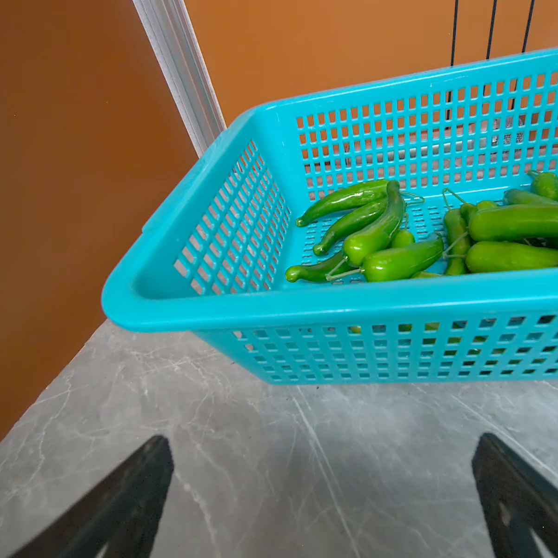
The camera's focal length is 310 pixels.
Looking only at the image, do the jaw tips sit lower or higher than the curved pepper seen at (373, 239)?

lower

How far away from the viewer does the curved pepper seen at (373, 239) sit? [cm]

21.8

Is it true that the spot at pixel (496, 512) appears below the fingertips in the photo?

yes

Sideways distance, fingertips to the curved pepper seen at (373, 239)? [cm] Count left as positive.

-3.3

